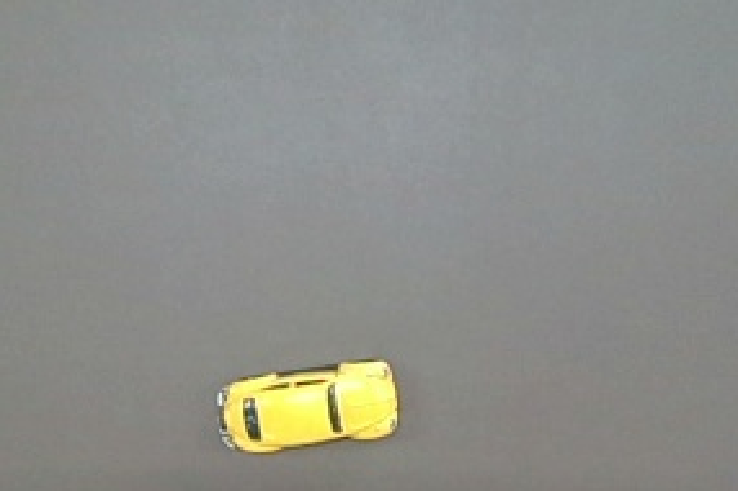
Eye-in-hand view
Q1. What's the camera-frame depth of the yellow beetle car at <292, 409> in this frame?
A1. It's roughly 59.3 centimeters from the lens.

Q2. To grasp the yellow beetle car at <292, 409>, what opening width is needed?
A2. 4.4 centimeters, roughly.

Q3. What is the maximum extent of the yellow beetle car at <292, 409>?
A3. I'd guess 10.6 centimeters.

